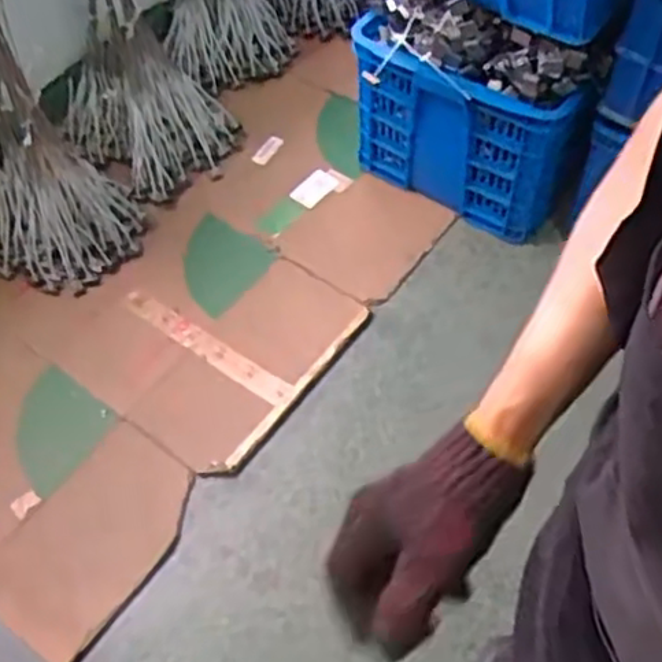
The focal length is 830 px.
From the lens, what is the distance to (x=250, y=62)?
2014mm

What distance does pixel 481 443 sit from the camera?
48.3cm

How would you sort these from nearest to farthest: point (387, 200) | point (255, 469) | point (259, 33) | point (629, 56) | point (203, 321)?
point (629, 56), point (255, 469), point (203, 321), point (387, 200), point (259, 33)

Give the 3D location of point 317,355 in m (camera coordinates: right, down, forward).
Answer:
(-0.026, 0.046, 1.575)

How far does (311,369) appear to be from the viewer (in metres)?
1.545

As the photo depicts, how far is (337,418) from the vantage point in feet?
4.892

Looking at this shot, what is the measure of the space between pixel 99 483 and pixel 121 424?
0.376 feet

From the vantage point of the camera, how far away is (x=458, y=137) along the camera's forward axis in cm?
152.8

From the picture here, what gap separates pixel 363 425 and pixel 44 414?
588 mm

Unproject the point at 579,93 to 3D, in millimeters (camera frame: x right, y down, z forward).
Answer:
(402, -386, 1367)

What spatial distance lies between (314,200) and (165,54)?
49.7cm

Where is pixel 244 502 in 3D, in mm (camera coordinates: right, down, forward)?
(-146, 287, 1412)

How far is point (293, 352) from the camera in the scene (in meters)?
1.571

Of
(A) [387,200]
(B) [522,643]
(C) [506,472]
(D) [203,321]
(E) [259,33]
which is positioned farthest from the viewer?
(E) [259,33]

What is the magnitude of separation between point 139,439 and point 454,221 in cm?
76.0

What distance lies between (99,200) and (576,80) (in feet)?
3.155

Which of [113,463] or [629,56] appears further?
[113,463]

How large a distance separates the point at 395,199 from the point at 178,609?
36.02 inches

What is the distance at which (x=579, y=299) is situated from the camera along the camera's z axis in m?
0.473

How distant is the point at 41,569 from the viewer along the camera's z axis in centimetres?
134.3

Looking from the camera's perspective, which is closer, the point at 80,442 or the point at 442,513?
the point at 442,513

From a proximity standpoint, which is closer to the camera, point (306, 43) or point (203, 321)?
point (203, 321)

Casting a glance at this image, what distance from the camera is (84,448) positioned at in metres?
1.492
